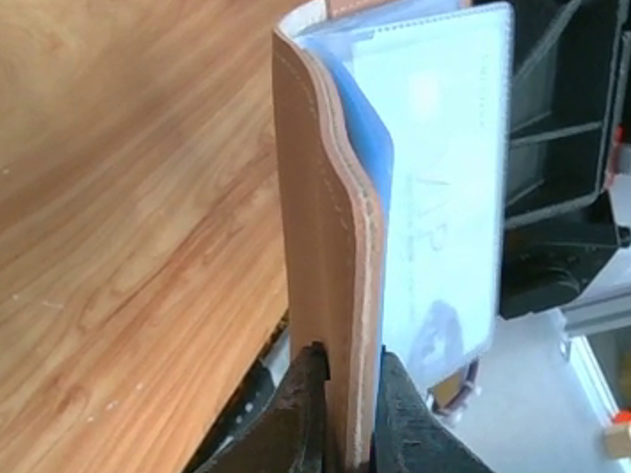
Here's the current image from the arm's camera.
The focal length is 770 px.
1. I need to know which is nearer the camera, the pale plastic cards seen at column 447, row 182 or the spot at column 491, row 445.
The pale plastic cards seen at column 447, row 182.
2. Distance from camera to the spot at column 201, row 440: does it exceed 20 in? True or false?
False.
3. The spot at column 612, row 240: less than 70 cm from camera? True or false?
True.
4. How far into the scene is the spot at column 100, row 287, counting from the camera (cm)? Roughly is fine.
32 cm.
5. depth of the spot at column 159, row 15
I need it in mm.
401 mm.
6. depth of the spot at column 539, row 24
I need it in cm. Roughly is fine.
20 cm.
